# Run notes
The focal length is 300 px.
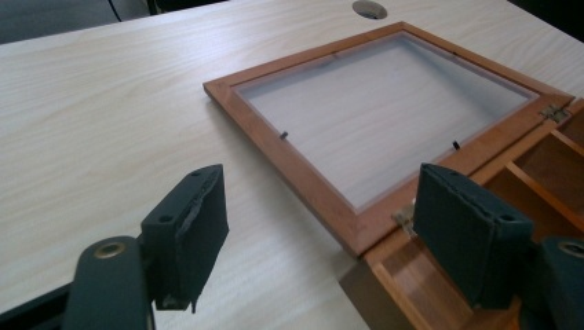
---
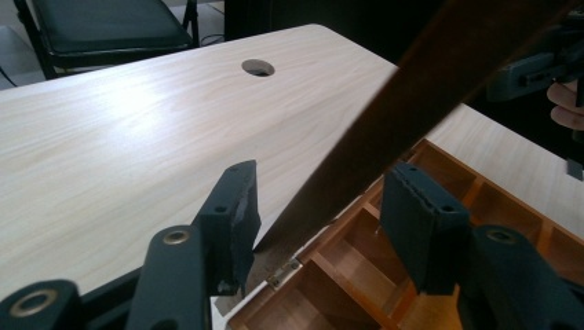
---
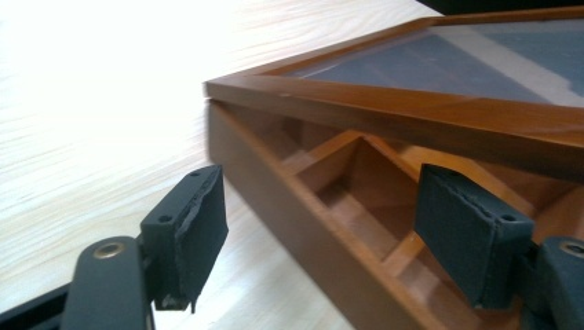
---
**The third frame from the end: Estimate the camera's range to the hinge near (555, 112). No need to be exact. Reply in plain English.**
It's about 24 centimeters away.

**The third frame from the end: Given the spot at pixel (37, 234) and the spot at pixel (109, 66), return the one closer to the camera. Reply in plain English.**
I'd say the spot at pixel (37, 234).

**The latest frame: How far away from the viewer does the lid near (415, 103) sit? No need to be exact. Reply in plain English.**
I'd say 8 centimeters.

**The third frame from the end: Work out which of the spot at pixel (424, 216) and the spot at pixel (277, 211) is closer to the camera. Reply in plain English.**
The spot at pixel (424, 216) sits closer.

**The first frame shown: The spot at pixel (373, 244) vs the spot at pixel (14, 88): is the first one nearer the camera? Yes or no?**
Yes.

